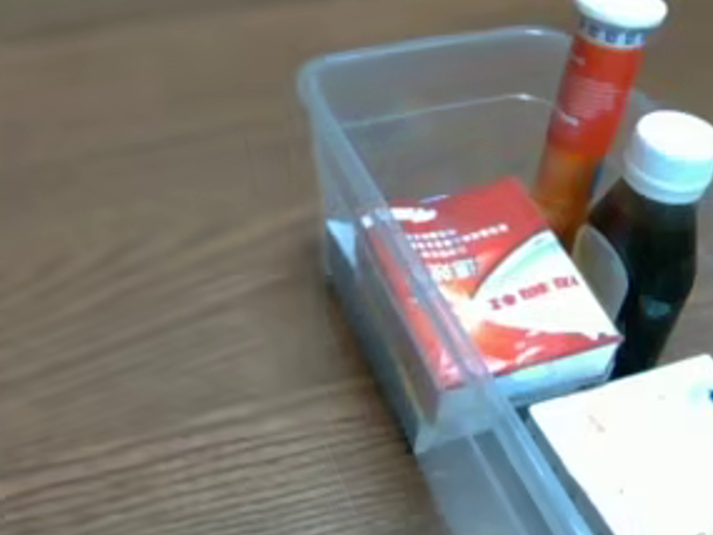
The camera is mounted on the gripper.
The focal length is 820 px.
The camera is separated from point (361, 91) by 362 millimeters.
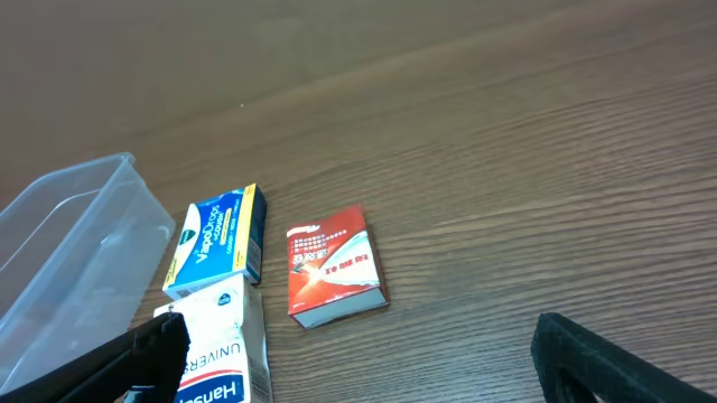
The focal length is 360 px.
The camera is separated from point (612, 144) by 335 millimeters.
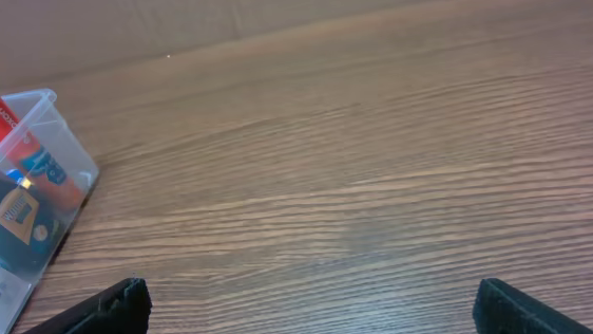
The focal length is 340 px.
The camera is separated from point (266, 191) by 322 millimeters.
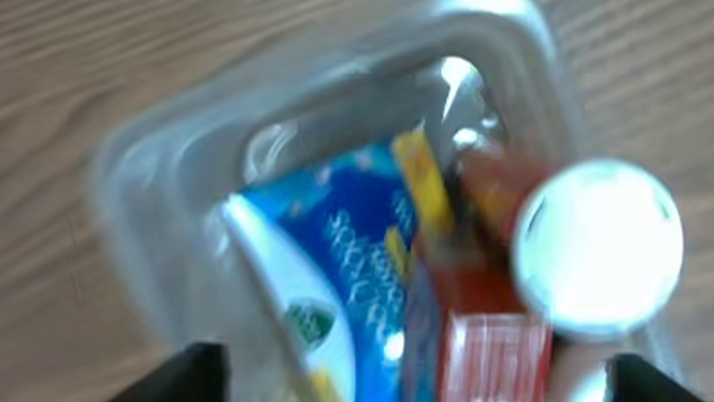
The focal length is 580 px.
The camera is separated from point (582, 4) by 230 millimeters.
